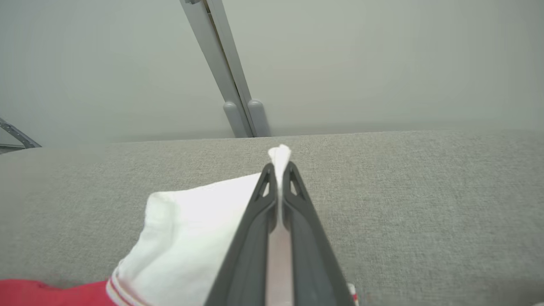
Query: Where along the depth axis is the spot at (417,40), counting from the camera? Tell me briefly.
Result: The z-distance from the camera to the spot at (417,40) is 39.0 centimeters.
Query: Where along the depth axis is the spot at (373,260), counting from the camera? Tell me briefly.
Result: The z-distance from the camera to the spot at (373,260) is 17.6 centimeters.
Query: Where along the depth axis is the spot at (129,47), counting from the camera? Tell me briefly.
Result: The z-distance from the camera to the spot at (129,47) is 46.7 centimeters.
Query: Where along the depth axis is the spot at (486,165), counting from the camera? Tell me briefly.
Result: The z-distance from the camera to the spot at (486,165) is 22.8 centimeters.
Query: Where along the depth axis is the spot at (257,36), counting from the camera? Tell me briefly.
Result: The z-distance from the camera to the spot at (257,36) is 42.2 centimeters.
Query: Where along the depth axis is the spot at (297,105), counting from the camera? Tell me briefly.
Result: The z-distance from the camera to the spot at (297,105) is 54.0 centimeters.
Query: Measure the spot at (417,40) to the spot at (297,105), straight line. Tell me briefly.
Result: From the spot at (417,40) to the spot at (297,105) it is 27.2 centimeters.
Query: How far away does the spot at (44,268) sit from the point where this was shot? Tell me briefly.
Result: The camera sees the spot at (44,268) at a depth of 20.3 centimeters.
